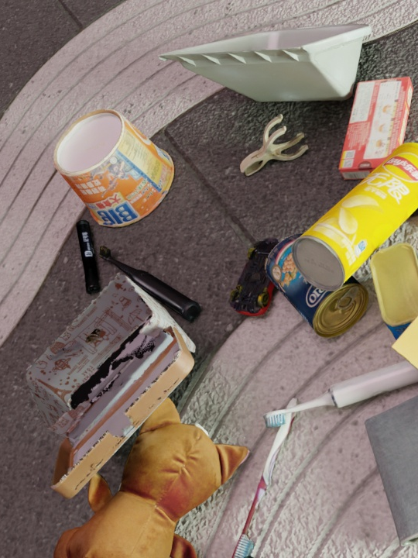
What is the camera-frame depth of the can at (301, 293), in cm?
82.7
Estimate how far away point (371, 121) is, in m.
0.93
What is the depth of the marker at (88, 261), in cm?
103.5
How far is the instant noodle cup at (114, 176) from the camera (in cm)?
104.4
